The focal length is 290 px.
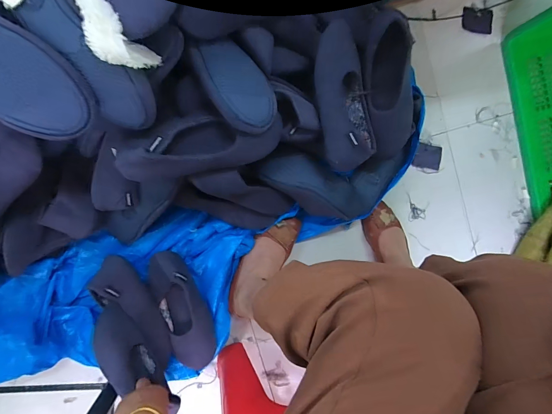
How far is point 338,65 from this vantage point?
505mm

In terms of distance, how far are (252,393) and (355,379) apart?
1.156 ft

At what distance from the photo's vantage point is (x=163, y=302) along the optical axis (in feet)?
2.031

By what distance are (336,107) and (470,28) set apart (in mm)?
534

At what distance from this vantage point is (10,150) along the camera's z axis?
40.6 centimetres

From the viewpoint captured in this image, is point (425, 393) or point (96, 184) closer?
point (425, 393)

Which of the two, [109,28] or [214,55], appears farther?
[214,55]

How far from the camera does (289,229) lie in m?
0.649

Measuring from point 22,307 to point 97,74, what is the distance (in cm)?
49.1

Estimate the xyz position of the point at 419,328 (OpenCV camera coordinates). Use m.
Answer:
(0.130, 0.110, 0.265)

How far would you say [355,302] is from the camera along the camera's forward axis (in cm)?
29.2

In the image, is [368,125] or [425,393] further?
[368,125]

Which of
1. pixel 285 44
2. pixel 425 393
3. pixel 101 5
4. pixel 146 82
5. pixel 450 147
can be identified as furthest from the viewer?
pixel 450 147

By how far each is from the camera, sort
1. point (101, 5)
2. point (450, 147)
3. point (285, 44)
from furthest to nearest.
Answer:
point (450, 147)
point (285, 44)
point (101, 5)

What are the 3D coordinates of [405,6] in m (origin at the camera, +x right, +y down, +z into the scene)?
(0.329, -0.509, 0.745)

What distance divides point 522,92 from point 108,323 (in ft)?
3.661

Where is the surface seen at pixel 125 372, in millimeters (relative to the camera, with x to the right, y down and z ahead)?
(-273, 301, 532)

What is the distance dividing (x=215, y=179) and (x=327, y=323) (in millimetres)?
293

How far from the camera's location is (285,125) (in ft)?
1.722

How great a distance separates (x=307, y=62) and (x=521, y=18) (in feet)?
1.941

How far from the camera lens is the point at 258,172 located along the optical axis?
57.4cm

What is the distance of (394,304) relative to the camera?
0.894 ft

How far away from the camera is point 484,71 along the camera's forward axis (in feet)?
2.536
